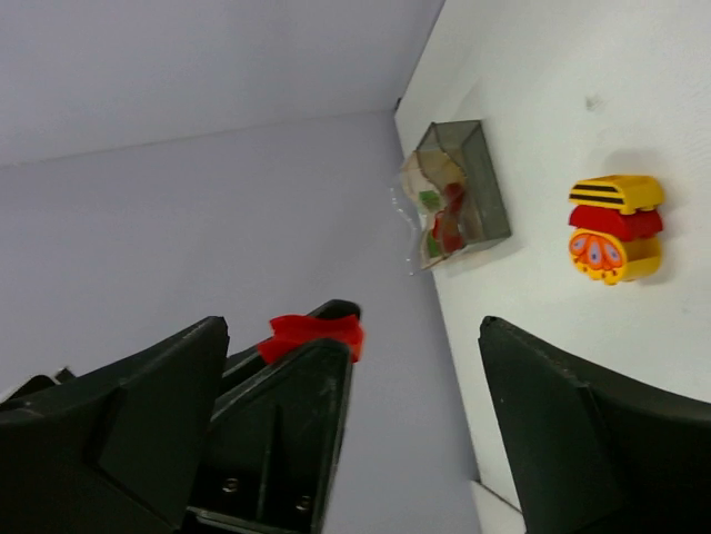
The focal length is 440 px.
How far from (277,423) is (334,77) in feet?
2.300

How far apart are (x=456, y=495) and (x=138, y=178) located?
32.41 inches

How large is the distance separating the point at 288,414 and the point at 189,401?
0.050m

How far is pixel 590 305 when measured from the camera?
15.80 inches

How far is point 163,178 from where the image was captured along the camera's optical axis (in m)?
0.819

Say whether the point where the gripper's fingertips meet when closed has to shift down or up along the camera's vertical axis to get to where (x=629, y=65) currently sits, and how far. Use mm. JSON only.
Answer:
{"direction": "up", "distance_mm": 166}

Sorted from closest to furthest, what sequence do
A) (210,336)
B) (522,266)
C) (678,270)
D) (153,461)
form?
(153,461), (210,336), (678,270), (522,266)

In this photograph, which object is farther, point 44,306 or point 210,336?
point 44,306

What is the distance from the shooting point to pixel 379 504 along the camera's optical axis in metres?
0.764

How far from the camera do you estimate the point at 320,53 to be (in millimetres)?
681

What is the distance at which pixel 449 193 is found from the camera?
585 mm

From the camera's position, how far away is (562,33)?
376 millimetres

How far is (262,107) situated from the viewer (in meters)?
0.795

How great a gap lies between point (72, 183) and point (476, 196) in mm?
719

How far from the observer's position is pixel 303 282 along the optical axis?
0.818 metres

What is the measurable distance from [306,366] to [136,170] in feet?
2.618

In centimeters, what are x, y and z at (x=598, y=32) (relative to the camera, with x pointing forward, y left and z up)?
(33.8, -19.2, 18.1)

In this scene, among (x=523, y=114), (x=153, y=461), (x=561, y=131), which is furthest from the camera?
(x=523, y=114)

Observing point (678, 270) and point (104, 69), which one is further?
point (104, 69)

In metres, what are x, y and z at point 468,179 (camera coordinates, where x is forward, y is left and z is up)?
(0.521, -0.139, 0.102)

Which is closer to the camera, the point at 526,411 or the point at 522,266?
the point at 526,411

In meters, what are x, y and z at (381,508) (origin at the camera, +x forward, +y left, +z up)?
(0.763, -0.053, -0.427)

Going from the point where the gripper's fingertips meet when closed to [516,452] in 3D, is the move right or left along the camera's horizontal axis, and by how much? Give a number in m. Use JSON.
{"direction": "right", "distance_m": 0.044}

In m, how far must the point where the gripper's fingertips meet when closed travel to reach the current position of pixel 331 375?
0.018

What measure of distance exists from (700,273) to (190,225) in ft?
2.454

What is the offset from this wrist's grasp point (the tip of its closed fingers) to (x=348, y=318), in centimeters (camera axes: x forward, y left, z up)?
(1.1, 0.1, 0.1)

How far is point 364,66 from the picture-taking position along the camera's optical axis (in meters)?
0.739
